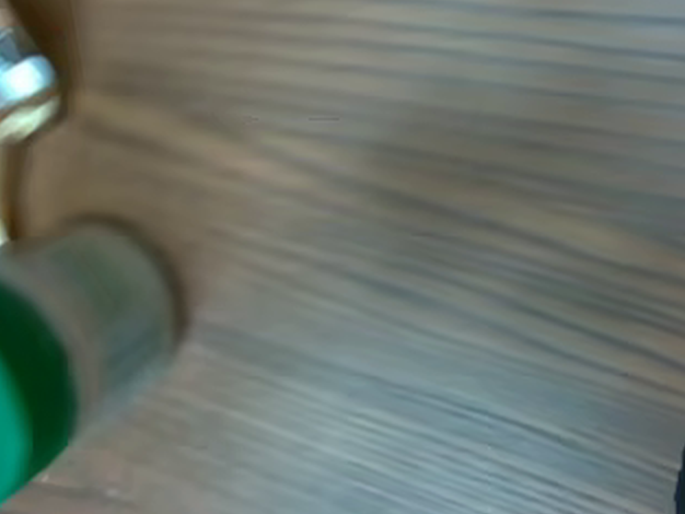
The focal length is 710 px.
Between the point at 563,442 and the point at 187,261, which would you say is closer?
the point at 563,442

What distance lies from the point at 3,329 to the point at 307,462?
12.1 centimetres

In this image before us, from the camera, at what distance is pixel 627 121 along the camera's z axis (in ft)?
0.648

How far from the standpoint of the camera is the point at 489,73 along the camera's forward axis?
8.04 inches

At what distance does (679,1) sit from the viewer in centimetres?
18.5

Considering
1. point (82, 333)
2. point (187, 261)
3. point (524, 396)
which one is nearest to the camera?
point (82, 333)

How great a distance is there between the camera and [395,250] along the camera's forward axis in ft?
0.753

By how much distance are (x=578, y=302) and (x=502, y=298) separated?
23 millimetres

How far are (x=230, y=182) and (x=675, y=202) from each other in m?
0.138

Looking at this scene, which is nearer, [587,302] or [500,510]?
[587,302]

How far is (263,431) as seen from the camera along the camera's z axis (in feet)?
0.871

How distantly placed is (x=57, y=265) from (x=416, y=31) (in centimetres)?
13.0

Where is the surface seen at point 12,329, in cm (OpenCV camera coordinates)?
(-8.7, 1.9, 18.9)

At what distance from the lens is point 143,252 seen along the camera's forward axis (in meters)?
0.251

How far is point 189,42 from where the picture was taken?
0.228m

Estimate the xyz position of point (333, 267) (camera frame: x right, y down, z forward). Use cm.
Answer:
(-0.3, 0.3, 23.8)

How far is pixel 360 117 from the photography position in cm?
21.9

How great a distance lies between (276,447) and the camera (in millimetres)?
266

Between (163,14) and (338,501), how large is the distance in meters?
0.182

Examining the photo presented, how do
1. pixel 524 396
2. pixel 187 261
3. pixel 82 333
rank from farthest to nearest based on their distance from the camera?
pixel 187 261, pixel 524 396, pixel 82 333

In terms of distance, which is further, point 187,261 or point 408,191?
point 187,261

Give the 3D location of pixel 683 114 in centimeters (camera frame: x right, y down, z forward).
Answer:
(9.4, -3.9, 19.3)

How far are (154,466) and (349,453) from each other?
0.083m
